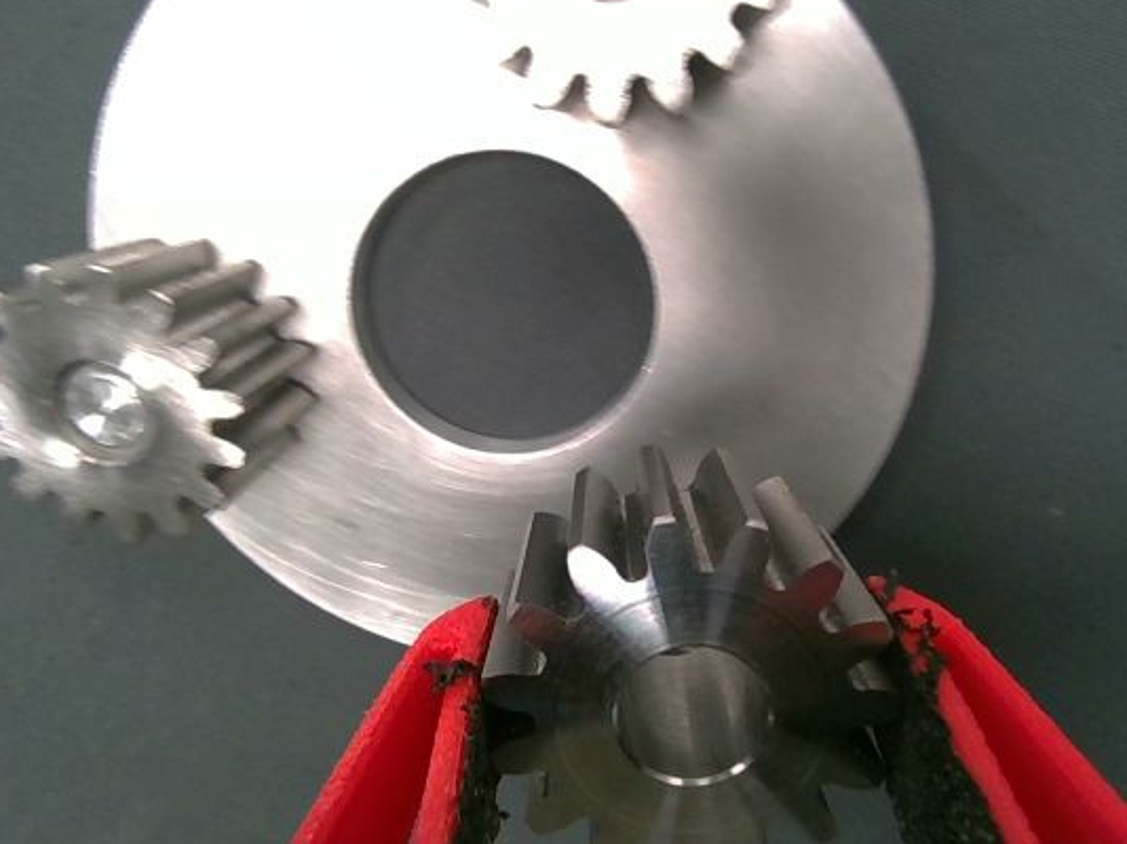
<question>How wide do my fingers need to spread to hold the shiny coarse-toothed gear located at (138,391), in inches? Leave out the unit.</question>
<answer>1.8</answer>
